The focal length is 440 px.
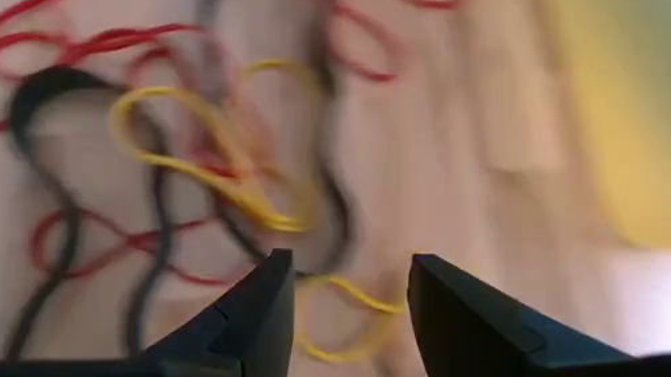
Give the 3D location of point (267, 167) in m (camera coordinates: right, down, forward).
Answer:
(-0.026, -0.008, 0.167)

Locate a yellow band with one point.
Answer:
(215, 149)

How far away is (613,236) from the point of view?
0.194 metres

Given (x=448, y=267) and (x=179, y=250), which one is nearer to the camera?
(x=448, y=267)

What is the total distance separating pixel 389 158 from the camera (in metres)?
0.180

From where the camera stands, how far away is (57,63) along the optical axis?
0.525ft

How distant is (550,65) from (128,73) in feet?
0.627

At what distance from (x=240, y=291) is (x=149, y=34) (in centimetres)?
13.6

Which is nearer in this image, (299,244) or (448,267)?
(448,267)

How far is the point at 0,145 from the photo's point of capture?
14.8 cm

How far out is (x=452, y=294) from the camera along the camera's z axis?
7.9cm

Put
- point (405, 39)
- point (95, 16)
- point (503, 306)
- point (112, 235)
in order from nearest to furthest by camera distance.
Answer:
1. point (503, 306)
2. point (112, 235)
3. point (95, 16)
4. point (405, 39)

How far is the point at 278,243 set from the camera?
0.160 m

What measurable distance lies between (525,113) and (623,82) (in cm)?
6.2

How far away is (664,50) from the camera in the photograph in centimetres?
23.1

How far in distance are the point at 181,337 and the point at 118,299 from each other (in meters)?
0.097

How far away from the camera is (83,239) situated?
0.145m

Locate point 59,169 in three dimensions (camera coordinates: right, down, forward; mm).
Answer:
(-99, -7, 150)
